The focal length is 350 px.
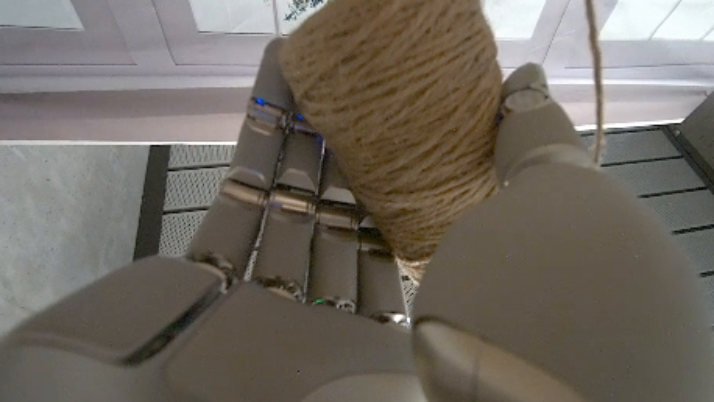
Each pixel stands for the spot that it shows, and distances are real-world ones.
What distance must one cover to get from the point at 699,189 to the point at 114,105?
94.52 inches

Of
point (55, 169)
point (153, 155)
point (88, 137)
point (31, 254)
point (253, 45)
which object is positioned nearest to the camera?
point (253, 45)

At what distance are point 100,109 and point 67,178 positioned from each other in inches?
19.47

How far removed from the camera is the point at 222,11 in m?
0.55

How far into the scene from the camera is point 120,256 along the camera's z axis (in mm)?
1227

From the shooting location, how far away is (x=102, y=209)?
114.6 centimetres

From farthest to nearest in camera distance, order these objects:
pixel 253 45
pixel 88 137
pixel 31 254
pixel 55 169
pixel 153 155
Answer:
pixel 153 155 → pixel 55 169 → pixel 31 254 → pixel 88 137 → pixel 253 45

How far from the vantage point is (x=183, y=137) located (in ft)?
2.31

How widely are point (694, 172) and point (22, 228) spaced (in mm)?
2683

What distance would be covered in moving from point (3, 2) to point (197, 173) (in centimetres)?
102.4

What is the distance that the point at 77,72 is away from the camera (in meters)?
0.59

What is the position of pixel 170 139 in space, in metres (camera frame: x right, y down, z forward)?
(-0.354, -0.107, 0.703)

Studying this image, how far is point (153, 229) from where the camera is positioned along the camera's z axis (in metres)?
1.36

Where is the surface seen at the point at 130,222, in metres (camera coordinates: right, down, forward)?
(-0.812, 0.074, 1.316)

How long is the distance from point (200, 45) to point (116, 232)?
892 millimetres

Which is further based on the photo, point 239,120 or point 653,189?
point 653,189

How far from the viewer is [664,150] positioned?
5.887 feet

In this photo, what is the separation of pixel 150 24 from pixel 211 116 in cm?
16.3

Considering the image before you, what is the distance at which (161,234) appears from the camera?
4.454ft

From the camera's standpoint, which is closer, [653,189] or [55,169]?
[55,169]

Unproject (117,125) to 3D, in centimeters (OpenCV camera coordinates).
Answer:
(-43.1, -12.5, 67.3)

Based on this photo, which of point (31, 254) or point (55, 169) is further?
point (55, 169)

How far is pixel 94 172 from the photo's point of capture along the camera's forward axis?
44.56 inches
